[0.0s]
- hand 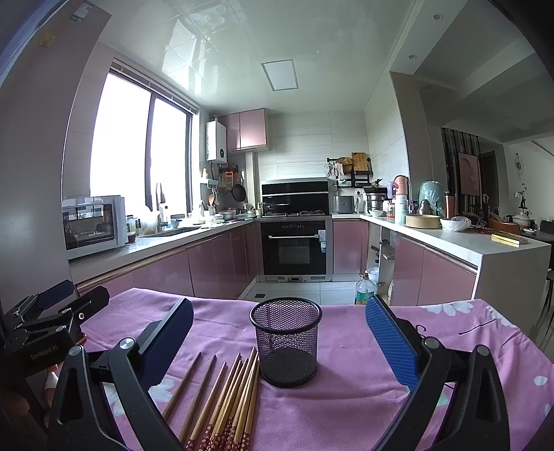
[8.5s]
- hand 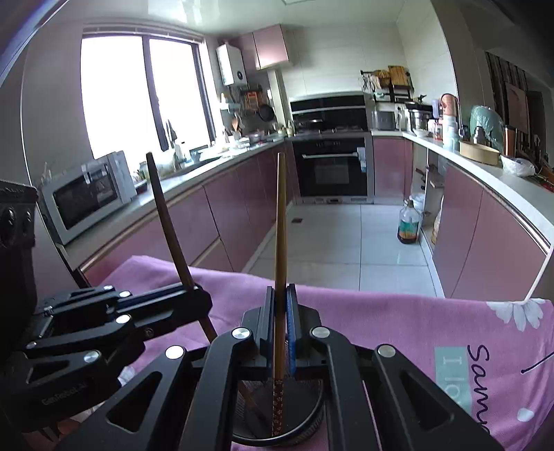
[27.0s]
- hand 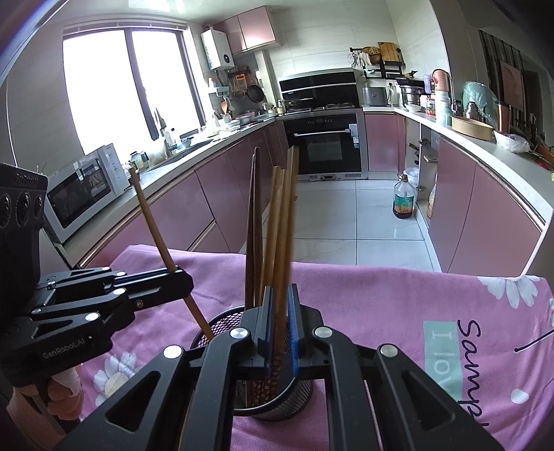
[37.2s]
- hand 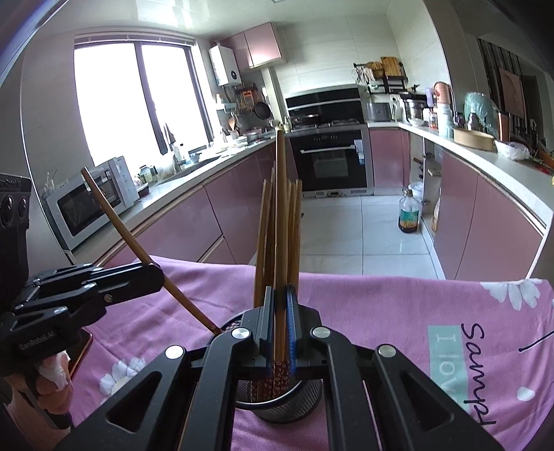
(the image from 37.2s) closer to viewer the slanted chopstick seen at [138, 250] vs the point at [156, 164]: the slanted chopstick seen at [138, 250]
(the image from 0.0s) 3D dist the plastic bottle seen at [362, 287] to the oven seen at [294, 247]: 0.97 m
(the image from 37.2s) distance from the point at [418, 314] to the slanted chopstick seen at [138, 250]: 0.29 m
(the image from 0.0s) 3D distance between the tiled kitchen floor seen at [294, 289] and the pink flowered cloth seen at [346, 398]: 2.08 m
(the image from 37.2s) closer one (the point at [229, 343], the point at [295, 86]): the point at [229, 343]
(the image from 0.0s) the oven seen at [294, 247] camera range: 2.40 m
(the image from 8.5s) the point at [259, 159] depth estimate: 1.58 m
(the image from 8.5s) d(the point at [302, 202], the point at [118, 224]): 1.98 m
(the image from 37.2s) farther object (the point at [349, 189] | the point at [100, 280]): the point at [349, 189]
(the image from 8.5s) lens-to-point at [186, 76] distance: 1.50 m
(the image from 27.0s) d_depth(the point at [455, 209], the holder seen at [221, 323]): 0.55 m
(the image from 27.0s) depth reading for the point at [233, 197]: 1.31 m
